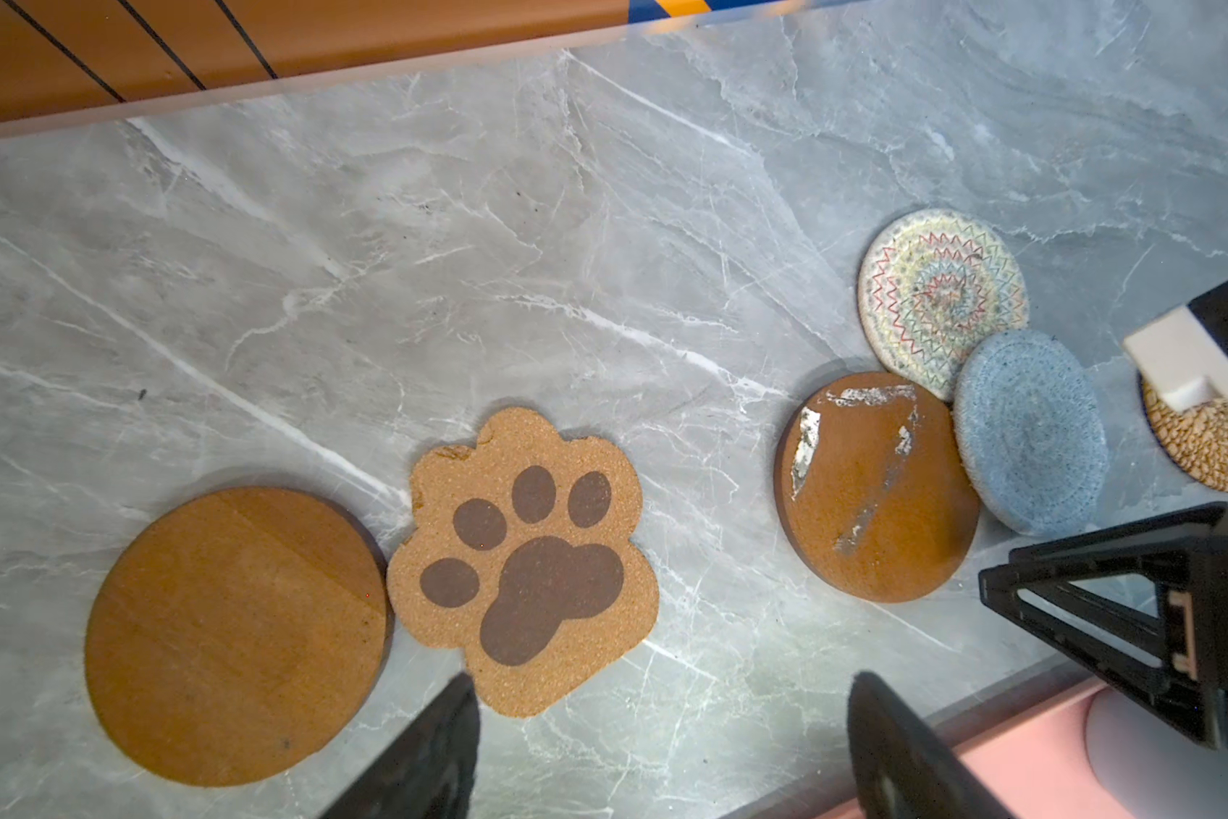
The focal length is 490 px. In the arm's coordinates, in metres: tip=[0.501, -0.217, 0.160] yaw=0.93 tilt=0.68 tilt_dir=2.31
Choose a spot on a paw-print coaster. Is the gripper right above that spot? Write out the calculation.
Paw-print coaster: at (521, 580)
Spot straight below the gripper: (619, 605)
Gap right in the image: about -0.044 m
Gap up in the image: about 0.012 m
Image right, in the arm's axes = (cos(yaw), sin(yaw)) = (cos(0.93), sin(0.93)) = (0.598, 0.802)
Image up, in the arm's axes = (-sin(yaw), cos(yaw)) = (-0.802, 0.598)
Move = gap right * image right + gap up * image up = -0.044 * (0.598, 0.802) + 0.012 * (-0.802, 0.598) = (-0.036, -0.028) m
Goal = tip + move = (0.501, -0.217) + (-0.036, -0.028) = (0.465, -0.245) m
Length of the move = sqrt((-0.036)^2 + (-0.028)^2) = 0.046 m
Lined up (within 0.02 m)? 0.046 >= 0.02, so no
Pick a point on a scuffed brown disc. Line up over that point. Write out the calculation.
Scuffed brown disc: at (242, 610)
Spot straight below the gripper: (619, 605)
Gap right in the image: about -0.154 m
Gap up in the image: about 0.004 m
Image right, in the arm's axes = (cos(yaw), sin(yaw)) = (cos(0.93), sin(0.93)) = (0.598, 0.802)
Image up, in the arm's axes = (-sin(yaw), cos(yaw)) = (-0.802, 0.598)
Move = gap right * image right + gap up * image up = -0.154 * (0.598, 0.802) + 0.004 * (-0.802, 0.598) = (-0.095, -0.121) m
Goal = tip + move = (0.501, -0.217) + (-0.095, -0.121) = (0.406, -0.338) m
Length of the move = sqrt((-0.095)^2 + (-0.121)^2) = 0.154 m
Lined up before the move (within 0.02 m)? 0.154 >= 0.02, so no
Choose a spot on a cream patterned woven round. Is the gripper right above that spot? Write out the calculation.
Cream patterned woven round: at (941, 290)
Spot straight below the gripper: (619, 605)
Gap right in the image: about 0.181 m
Gap up in the image: about 0.155 m
Image right, in the arm's axes = (cos(yaw), sin(yaw)) = (cos(0.93), sin(0.93)) = (0.598, 0.802)
Image up, in the arm's axes = (-sin(yaw), cos(yaw)) = (-0.802, 0.598)
Move = gap right * image right + gap up * image up = 0.181 * (0.598, 0.802) + 0.155 * (-0.802, 0.598) = (-0.016, 0.238) m
Goal = tip + move = (0.501, -0.217) + (-0.016, 0.238) = (0.485, 0.021) m
Length of the move = sqrt((-0.016)^2 + 0.238^2) = 0.239 m
Lined up (within 0.02 m)? 0.239 >= 0.02, so no
